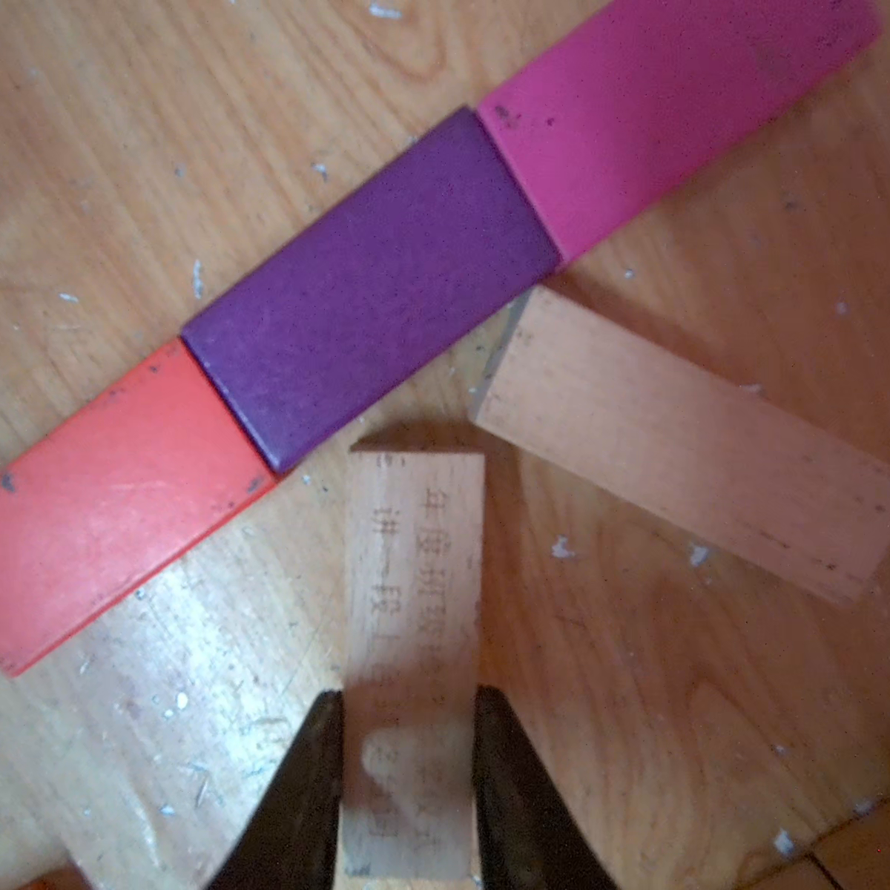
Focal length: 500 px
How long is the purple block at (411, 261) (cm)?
5.9 cm.
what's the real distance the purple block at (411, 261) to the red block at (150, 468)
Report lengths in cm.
5.6 cm.
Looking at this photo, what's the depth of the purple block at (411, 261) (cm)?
8.3 cm.
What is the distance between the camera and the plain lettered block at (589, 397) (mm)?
85 mm.
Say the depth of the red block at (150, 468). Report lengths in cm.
8.7 cm.
